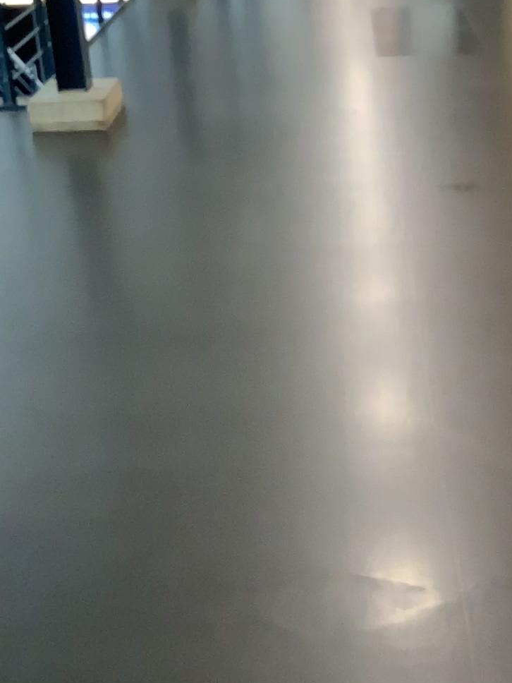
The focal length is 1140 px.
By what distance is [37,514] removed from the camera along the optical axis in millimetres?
2705

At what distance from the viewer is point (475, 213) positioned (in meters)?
4.33

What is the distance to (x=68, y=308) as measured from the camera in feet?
12.4

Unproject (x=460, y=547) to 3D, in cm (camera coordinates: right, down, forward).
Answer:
(44, 45, 248)

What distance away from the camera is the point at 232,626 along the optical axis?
2295mm

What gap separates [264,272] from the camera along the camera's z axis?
13.0 ft

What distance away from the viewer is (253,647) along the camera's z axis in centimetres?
223

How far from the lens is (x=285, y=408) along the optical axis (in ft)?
10.1

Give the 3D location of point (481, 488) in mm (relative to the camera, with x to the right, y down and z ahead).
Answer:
(532, 347, 2673)

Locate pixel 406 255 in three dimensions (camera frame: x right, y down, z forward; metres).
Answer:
(0.54, -0.30, 4.00)

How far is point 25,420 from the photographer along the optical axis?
3131mm

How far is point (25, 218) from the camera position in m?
4.59
